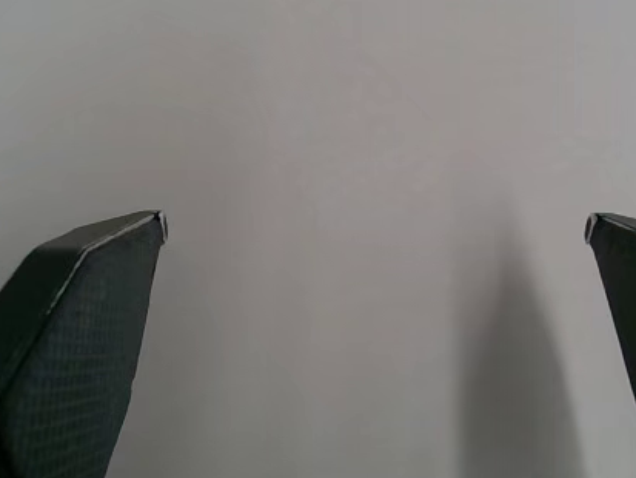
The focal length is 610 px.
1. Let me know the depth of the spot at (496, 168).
Around 13.1 cm
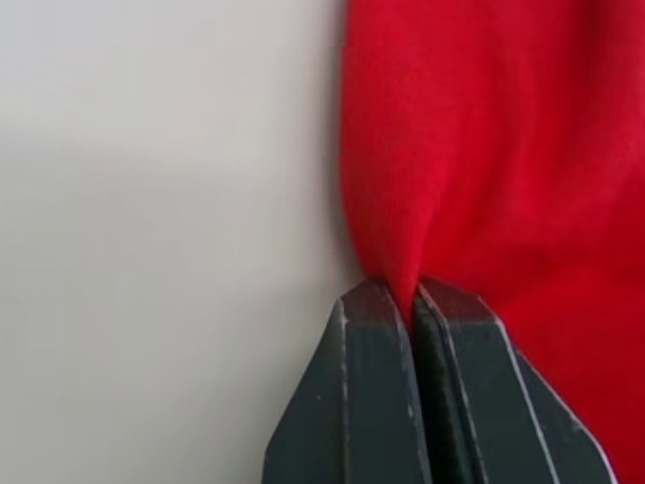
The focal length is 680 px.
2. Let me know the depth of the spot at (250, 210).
Around 11.2 cm
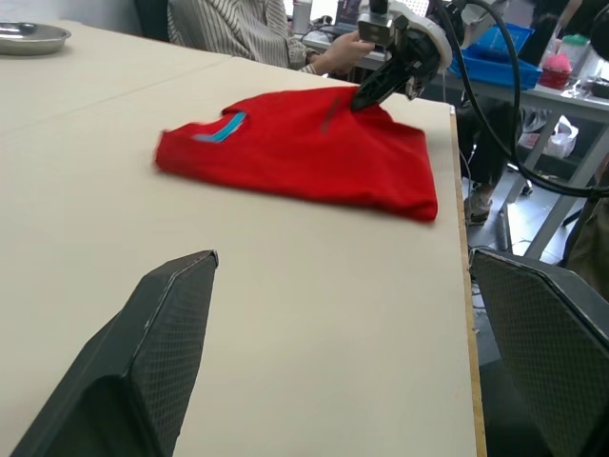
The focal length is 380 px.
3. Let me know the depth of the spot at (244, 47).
Around 89.3 cm
